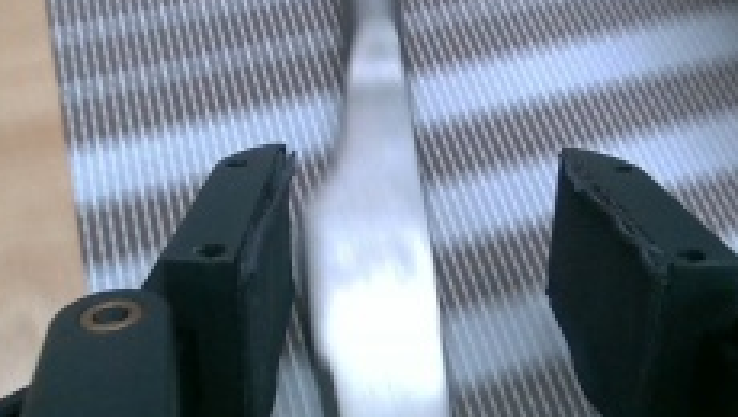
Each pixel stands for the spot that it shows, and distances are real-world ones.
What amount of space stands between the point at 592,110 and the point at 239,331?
0.280ft

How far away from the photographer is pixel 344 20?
0.13 m

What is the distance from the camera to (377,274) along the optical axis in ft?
0.33

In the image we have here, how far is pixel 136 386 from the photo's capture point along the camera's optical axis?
0.200 feet

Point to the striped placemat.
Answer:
(595,133)

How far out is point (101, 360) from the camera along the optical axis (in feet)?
0.21

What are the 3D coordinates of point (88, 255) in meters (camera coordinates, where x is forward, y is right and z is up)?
(0.113, -0.045, -0.008)

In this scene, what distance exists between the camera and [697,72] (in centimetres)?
13.5

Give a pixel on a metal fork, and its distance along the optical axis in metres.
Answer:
[380, 312], 0.098 metres

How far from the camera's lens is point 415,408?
0.09 metres

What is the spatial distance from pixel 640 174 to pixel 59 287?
0.09 meters

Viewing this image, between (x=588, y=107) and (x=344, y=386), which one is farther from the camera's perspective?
(x=588, y=107)

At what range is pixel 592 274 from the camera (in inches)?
3.39

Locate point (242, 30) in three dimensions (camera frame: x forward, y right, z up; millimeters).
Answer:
(133, -24, 34)

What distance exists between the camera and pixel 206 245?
76 millimetres

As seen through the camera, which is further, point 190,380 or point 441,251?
point 441,251

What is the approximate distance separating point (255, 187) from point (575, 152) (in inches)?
1.76

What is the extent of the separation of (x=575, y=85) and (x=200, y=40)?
0.07 meters

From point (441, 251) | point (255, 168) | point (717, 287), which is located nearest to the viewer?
point (717, 287)
